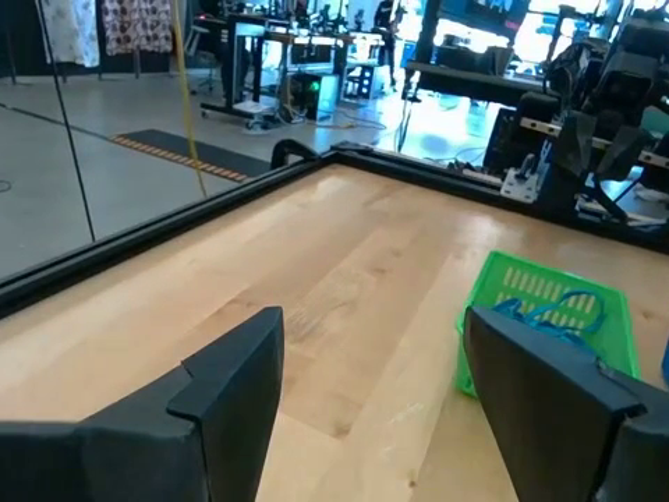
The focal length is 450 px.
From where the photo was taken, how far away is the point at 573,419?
0.216 feet

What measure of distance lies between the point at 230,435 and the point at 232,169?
337.6 centimetres

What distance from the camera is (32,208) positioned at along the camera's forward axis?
8.016 feet

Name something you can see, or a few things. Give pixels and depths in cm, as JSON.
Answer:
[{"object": "green basket", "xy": [538, 314], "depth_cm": 39.1}]

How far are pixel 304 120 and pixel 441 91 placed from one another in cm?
366.3

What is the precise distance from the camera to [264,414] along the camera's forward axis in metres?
0.09

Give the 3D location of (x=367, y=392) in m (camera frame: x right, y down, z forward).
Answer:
(0.023, 0.097, 0.310)

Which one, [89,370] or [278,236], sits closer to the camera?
[89,370]

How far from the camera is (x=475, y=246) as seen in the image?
22.00 inches

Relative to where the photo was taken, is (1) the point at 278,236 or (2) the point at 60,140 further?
(2) the point at 60,140

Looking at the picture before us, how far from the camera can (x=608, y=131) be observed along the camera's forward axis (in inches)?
19.19

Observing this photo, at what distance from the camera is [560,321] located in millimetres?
396

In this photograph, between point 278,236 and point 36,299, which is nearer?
point 36,299

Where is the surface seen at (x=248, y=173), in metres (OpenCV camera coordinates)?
(-0.616, -0.556, 3.257)

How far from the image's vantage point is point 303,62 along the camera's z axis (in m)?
4.59

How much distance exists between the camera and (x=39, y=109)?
4.13 metres

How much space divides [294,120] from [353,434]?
468.3 cm

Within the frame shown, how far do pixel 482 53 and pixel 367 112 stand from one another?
12.600ft
